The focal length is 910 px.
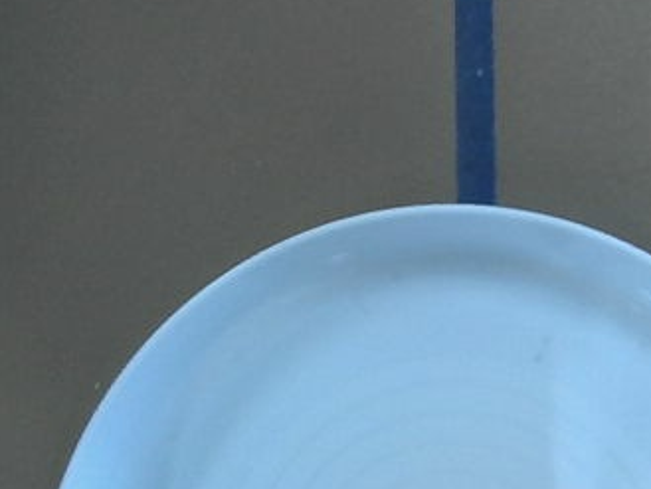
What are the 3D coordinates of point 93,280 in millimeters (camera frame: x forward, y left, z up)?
(242, 58, -9)

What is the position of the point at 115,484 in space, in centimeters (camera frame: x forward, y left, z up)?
(22.6, 4.9, -5.6)

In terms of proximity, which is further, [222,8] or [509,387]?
[222,8]

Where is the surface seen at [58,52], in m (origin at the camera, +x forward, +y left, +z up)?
(0.249, 0.070, 0.051)

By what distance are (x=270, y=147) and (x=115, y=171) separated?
4.1 centimetres

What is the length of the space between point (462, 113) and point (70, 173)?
0.102 m

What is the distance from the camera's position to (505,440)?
0.219 metres

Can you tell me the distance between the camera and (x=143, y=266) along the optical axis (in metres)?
0.240

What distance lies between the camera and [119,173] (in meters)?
0.243

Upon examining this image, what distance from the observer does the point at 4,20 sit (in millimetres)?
252

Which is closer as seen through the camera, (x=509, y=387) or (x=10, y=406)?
(x=509, y=387)

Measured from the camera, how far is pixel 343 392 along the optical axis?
0.226 m

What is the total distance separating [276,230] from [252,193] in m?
0.012

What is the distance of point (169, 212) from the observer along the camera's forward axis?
9.46 inches

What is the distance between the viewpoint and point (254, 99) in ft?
0.784

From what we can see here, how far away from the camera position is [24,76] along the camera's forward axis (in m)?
0.250

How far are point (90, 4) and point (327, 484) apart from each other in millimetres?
139

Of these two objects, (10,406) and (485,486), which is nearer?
(485,486)

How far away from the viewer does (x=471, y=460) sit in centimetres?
22.0
